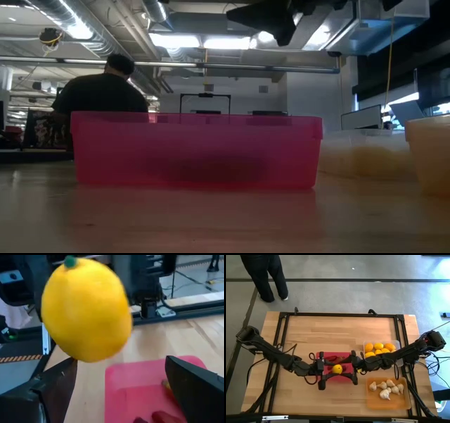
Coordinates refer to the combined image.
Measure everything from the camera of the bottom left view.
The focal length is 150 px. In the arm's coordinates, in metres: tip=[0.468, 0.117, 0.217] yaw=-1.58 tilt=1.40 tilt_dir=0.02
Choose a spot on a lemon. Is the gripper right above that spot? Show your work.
Lemon: pixel (87, 309)
Where the gripper would land: (119, 365)
Gap right in the image ≈ -0.011 m
Gap up in the image ≈ -0.011 m, after correcting for the viewing angle (in raw pixels, the point is above the landing spot)
Image right, in the arm's axes = (cos(yaw), sin(yaw)) = (cos(-1.58), sin(-1.58)) = (-0.009, -1.000)
Image up, in the arm's axes = (-sin(yaw), cos(yaw)) = (1.000, -0.009)
Move = gap right * image right + gap up * image up = -0.011 * (-0.009, -1.000) + (-0.011) * (1.000, -0.009) = (-0.011, 0.011) m
Target = tip + move = (0.468, 0.117) + (-0.011, 0.011) = (0.457, 0.128) m
Length of the move = sqrt((-0.011)^2 + 0.011^2) = 0.016 m
Lined up (within 0.02 m)? 0.016 < 0.02, so yes
